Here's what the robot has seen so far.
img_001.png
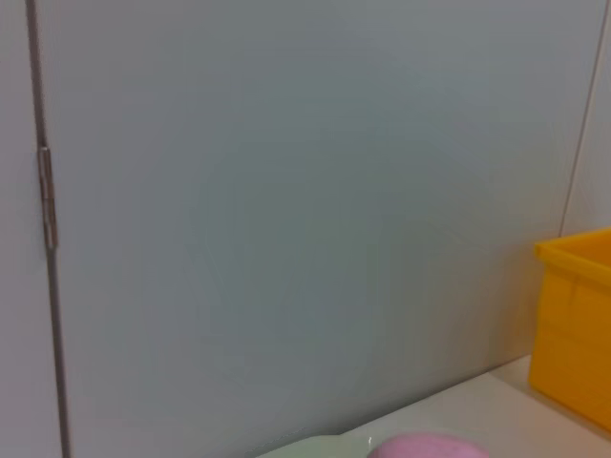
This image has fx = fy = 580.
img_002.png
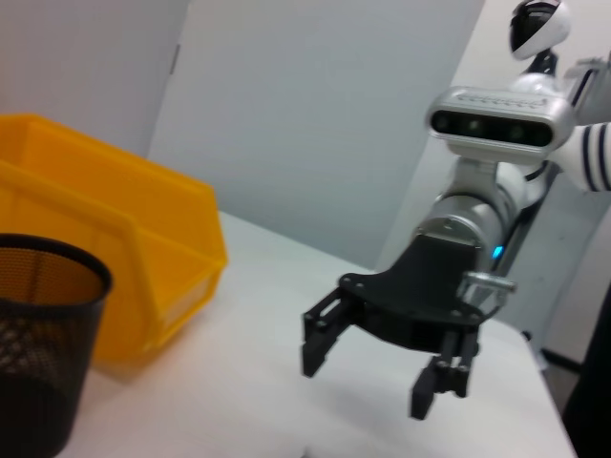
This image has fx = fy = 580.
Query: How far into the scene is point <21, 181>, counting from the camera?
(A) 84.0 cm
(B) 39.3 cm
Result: B
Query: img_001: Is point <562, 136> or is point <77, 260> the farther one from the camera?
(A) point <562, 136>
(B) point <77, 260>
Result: A
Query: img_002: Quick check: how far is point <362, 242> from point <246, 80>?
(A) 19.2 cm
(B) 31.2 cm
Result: B
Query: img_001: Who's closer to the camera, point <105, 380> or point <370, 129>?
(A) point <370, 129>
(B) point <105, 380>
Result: B
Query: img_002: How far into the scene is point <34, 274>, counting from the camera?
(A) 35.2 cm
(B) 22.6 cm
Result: A
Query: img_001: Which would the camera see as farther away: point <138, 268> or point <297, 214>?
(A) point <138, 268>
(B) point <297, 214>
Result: B
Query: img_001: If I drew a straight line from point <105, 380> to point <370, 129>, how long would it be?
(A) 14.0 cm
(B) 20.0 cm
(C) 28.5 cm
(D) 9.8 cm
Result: B
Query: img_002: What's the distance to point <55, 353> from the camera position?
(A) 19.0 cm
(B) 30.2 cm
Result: B
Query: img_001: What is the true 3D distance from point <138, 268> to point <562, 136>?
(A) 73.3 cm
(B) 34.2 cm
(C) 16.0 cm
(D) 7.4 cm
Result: B
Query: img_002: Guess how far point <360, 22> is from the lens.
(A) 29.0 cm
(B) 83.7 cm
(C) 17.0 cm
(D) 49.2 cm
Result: B
